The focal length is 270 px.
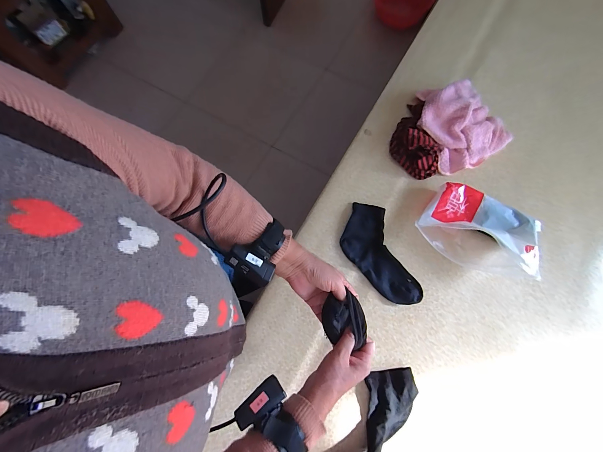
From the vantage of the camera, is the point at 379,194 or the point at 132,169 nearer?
the point at 132,169

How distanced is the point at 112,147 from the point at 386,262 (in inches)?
20.69

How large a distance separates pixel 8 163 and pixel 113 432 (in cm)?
15.6

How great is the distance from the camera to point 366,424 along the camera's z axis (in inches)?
20.48

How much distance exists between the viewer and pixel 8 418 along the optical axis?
11.6 cm

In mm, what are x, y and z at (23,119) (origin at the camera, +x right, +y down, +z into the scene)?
(-155, -60, 153)

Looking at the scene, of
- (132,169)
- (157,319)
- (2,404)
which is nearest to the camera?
(2,404)

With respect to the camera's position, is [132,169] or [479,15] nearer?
[132,169]

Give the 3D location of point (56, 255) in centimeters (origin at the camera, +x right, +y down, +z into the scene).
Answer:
(-13.2, 1.6, 14.7)

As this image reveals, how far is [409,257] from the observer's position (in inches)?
23.99

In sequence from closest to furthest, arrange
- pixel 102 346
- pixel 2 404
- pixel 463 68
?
pixel 2 404
pixel 102 346
pixel 463 68

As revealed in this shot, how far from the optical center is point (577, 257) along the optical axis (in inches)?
24.33

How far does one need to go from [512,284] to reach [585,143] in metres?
0.424

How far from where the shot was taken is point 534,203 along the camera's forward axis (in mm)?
654

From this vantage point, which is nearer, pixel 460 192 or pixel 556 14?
pixel 460 192

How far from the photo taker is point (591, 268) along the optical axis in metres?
0.610

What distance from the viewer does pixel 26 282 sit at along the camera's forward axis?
0.133 metres

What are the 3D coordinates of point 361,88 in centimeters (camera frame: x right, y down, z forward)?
(36.3, -82.7, 164.0)

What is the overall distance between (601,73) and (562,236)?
1.726ft

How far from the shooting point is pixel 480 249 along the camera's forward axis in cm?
61.8

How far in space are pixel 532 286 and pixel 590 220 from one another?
229 mm

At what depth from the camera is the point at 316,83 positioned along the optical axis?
1.656m

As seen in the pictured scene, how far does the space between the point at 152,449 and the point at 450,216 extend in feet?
2.087
